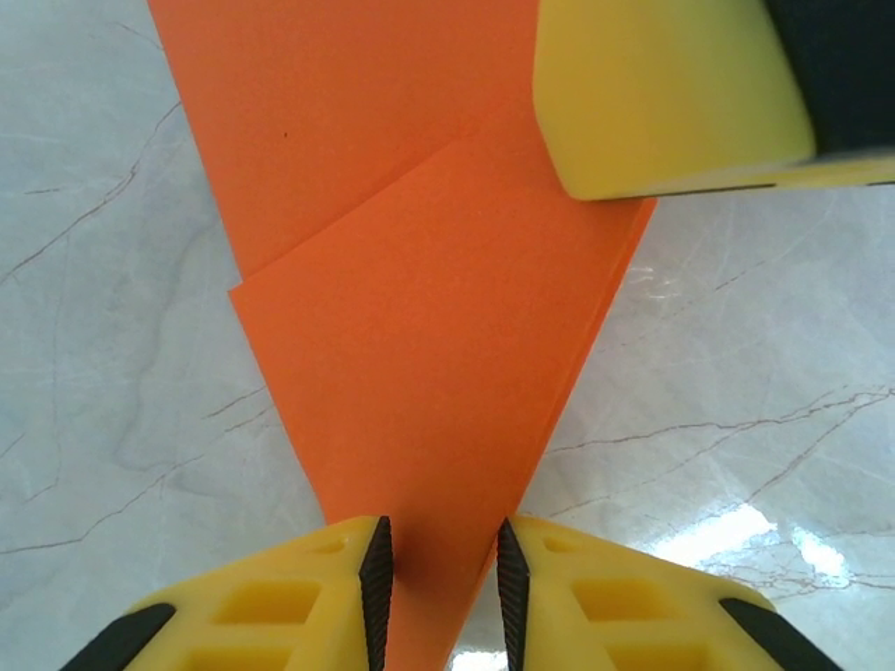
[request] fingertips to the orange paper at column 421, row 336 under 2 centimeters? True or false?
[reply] false
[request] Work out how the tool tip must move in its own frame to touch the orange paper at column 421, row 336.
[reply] left 0.4 centimeters / up 2.9 centimeters / forward 2.1 centimeters
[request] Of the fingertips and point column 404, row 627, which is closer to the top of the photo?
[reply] the fingertips
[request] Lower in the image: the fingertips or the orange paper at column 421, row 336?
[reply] the fingertips
